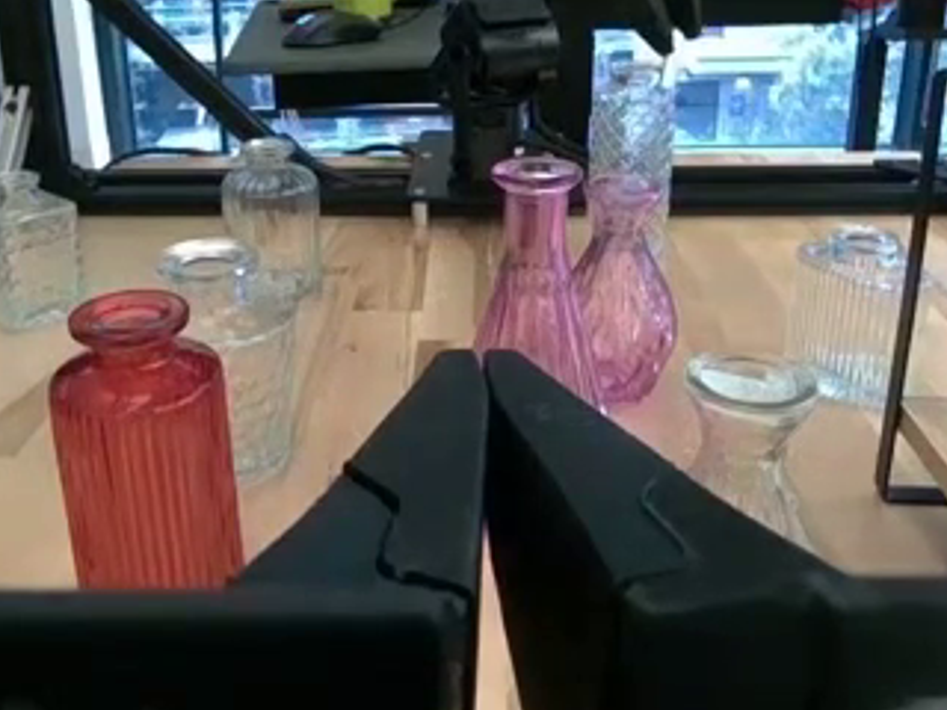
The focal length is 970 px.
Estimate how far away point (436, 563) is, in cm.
6.0
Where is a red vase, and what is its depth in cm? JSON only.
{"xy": [134, 397], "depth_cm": 27.3}
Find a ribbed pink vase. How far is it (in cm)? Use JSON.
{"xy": [531, 323], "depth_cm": 38.4}
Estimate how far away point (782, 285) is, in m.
0.62
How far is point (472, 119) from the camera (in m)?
0.73
